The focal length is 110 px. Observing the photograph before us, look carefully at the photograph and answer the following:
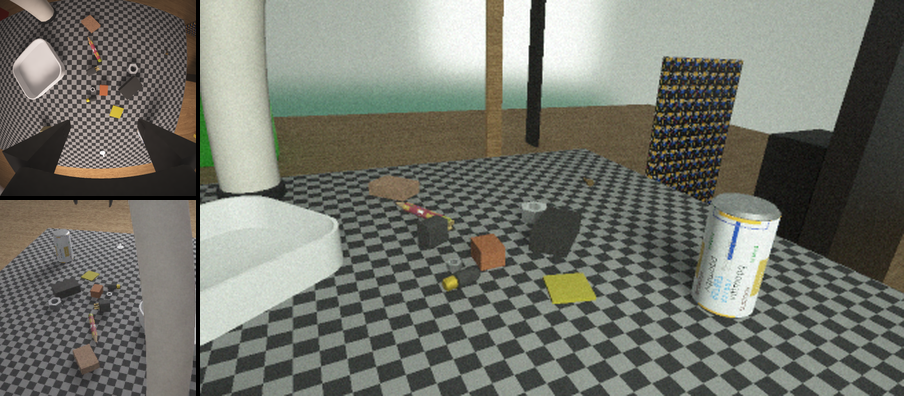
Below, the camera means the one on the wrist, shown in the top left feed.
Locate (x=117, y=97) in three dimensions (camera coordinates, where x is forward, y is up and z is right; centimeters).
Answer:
(43.4, 0.3, 8.1)

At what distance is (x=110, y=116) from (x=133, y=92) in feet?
0.470

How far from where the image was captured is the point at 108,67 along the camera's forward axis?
15.94 inches

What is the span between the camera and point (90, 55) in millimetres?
392

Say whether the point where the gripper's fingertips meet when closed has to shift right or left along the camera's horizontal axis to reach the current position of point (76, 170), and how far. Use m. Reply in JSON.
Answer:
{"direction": "left", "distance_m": 0.378}

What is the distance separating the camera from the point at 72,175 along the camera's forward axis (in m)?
1.460

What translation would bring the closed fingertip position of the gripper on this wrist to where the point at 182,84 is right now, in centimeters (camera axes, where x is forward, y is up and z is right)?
(28.6, 10.7, 42.1)

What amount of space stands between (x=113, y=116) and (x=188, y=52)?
1461mm

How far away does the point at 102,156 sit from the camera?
516mm

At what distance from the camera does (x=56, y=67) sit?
0.399 m

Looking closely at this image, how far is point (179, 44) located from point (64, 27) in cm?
54.9

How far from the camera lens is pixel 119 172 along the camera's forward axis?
4.747 feet

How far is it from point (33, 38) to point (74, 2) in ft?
0.808

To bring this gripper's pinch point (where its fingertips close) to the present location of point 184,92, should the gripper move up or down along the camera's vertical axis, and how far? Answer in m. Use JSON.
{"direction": "up", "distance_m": 0.106}

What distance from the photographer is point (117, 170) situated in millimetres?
1426

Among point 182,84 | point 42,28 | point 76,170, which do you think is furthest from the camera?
point 76,170

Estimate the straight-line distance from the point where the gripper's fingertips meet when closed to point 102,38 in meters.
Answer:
0.363

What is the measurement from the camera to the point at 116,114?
1.471 feet

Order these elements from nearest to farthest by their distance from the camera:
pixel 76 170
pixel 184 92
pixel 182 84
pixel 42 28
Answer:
pixel 42 28, pixel 182 84, pixel 184 92, pixel 76 170

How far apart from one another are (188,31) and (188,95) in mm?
923

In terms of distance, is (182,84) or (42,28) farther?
(182,84)

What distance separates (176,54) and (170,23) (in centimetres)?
16.4

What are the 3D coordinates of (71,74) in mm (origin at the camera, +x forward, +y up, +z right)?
(411, 93, -108)

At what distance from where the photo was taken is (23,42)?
367mm

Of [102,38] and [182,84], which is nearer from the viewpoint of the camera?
[102,38]

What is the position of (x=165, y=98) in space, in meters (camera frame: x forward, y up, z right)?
(0.437, -0.003, 0.322)
